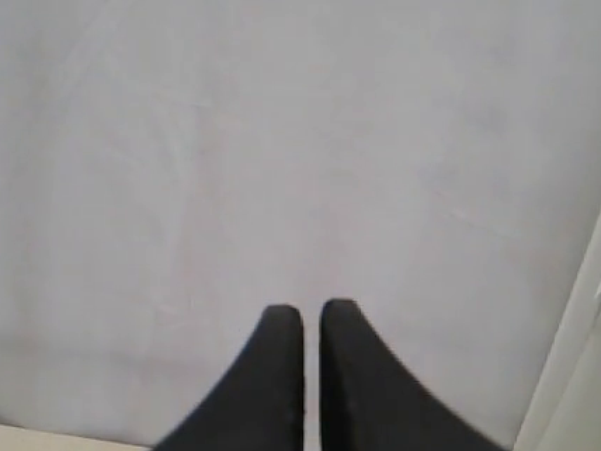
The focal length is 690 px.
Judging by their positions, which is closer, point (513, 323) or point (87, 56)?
point (87, 56)

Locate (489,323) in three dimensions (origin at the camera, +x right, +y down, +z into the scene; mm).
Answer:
(229, 119, 855)

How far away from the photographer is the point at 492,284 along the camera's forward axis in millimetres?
844

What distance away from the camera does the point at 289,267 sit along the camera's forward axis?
839 mm

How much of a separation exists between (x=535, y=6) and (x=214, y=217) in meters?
0.435

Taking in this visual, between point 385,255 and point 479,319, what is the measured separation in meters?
0.141

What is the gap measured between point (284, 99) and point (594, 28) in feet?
1.157

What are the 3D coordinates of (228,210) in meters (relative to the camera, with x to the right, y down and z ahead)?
(-0.086, -0.018, 0.822)

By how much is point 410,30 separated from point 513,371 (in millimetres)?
432

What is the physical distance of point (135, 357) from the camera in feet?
2.852

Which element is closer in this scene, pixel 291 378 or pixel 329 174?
pixel 291 378

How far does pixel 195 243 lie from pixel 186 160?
0.101 m

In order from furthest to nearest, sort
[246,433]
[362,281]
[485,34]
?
[362,281]
[485,34]
[246,433]

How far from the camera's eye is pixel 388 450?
71 millimetres

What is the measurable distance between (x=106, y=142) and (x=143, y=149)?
4.5 centimetres

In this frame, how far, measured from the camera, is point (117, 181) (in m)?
0.814

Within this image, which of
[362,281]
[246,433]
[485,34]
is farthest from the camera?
[362,281]

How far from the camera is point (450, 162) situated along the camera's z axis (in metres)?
0.809

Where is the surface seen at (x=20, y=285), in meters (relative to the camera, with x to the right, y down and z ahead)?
(-0.342, 0.073, 0.846)

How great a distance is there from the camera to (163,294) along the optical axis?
2.783 feet

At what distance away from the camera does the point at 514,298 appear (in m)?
0.847

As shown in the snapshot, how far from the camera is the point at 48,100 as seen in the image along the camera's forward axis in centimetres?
79.1
